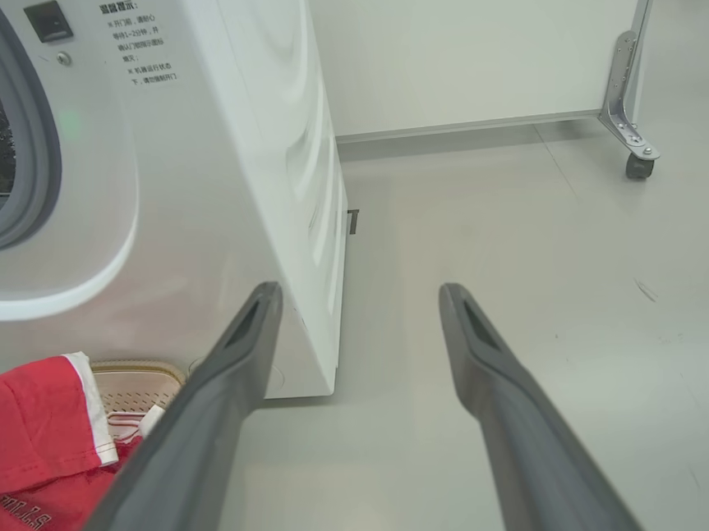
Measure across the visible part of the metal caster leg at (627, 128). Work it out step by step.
Physical size: about 24.5 cm
Edge pixels: (613, 54), (637, 179)
Size in pixels = sqrt((637 - 613)^2 + (179 - 54)^2) = 127 px
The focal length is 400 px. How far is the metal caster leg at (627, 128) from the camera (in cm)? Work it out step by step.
Depth = focal length * physical size / size in pixels = 400 * 24.5 / 127 = 77.2 cm
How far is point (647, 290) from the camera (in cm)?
55.2
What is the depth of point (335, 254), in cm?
61.7
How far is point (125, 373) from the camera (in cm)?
43.3
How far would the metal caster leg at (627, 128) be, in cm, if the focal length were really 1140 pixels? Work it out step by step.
Depth = focal length * physical size / size in pixels = 1140 * 24.5 / 127 = 219.9 cm
